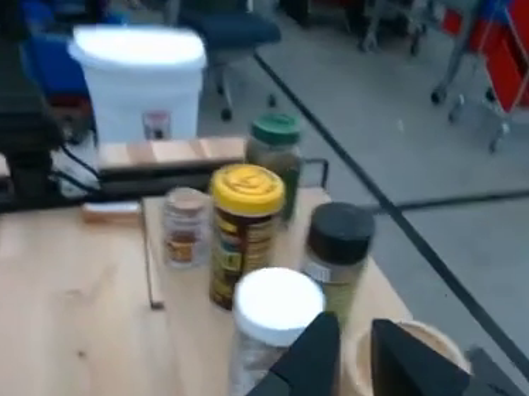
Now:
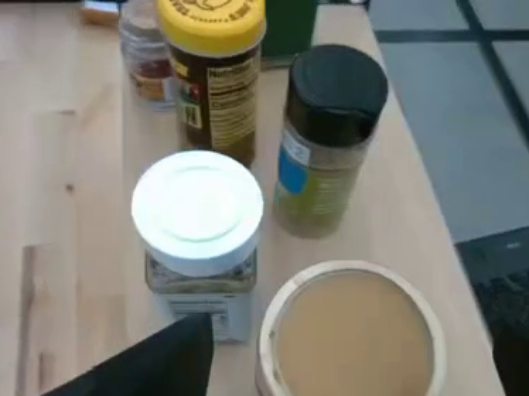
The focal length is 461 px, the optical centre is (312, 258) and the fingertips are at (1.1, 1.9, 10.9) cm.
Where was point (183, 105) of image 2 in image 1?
[226, 254]
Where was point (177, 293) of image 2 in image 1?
[261, 368]
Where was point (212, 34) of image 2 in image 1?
[255, 202]
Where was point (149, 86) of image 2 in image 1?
[182, 250]
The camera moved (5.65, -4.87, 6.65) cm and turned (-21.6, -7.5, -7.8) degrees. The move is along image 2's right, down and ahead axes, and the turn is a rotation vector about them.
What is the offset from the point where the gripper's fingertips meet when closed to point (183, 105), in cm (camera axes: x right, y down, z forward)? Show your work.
In image 1: (226, 254)
Lens distortion: small
Without the rotation = (226, 254) rotated by (21.6, 7.5, 7.8) degrees = (297, 64)
Disparity in x = 297 − 183 = 114 px
Pixels from centre = 297 − 312 = -15 px
Depth = (focal length × move right − pixels from centre × move ahead) ÷ disparity = (461 × 5.65 − (-15) × 6.65) ÷ 114 = (2604.65 − (-99.75)) ÷ 114 = 2704.4 ÷ 114 = 23.7 cm
Right of the camera = (x − centre x) × depth ÷ focal length = (183 − 312) × 23.7 ÷ 461 = -6.6 cm
Down from the camera = (y − centre y) × depth ÷ focal length = (105 − 258) × 23.7 ÷ 461 = -7.9 cm
Offset = (right, down, depth) − fingertips = (-6.6, -7.9, 23.7) − (1.1, 1.9, 10.9) = (-7.7, -9.8, 12.8) cm
Would the fingertips close on that exact spot? no
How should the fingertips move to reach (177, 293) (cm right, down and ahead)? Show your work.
In image 1: (261, 368)
Lens distortion: small
Without the rotation = (261, 368) rotated by (21.6, 7.5, 7.8) degrees = (320, 188)
Disparity in x = 320 − 177 = 143 px
Pixels from centre = 320 − 312 = 8 px
Depth = (focal length × move right − pixels from centre × move ahead) ÷ disparity = (461 × 5.65 − 8 × 6.65) ÷ 143 = (2604.65 − 53.2) ÷ 143 = 2551.45 ÷ 143 = 17.8 cm
Right of the camera = (x − centre x) × depth ÷ focal length = (177 − 312) × 17.8 ÷ 461 = -5.2 cm
Down from the camera = (y − centre y) × depth ÷ focal length = (293 − 258) × 17.8 ÷ 461 = 1.4 cm
Offset = (right, down, depth) − fingertips = (-5.2, 1.4, 17.8) − (1.1, 1.9, 10.9) = (-6.3, -0.5, 6.9) cm
Would the fingertips close on that exact spot? no
